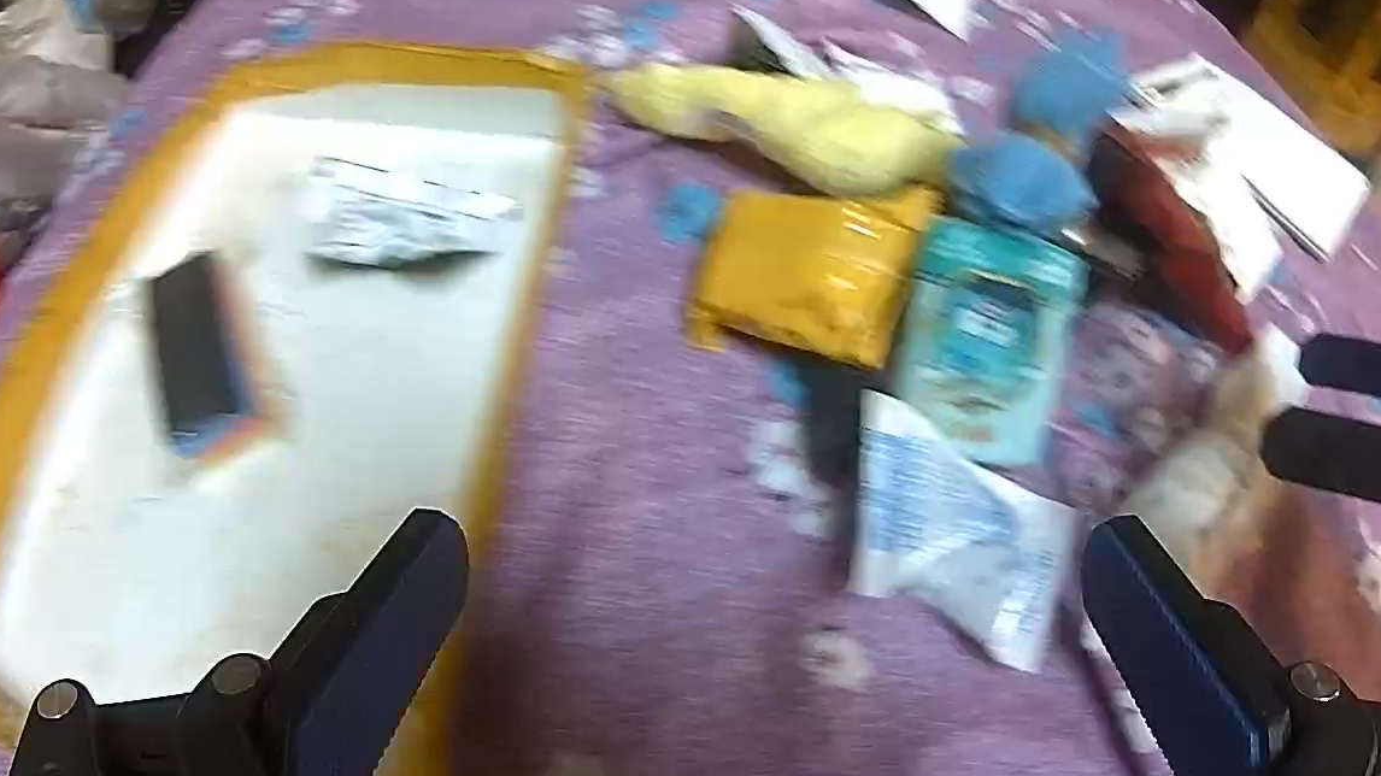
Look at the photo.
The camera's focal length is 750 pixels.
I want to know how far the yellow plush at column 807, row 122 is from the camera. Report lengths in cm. 28.9 cm.
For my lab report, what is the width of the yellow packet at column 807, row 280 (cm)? 7.0 cm.
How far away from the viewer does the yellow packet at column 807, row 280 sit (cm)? 23.8 cm.
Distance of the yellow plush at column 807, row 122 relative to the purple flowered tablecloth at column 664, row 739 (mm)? 226 mm.
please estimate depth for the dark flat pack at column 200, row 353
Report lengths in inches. 7.4 in.
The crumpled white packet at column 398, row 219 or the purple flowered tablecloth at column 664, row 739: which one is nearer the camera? The purple flowered tablecloth.
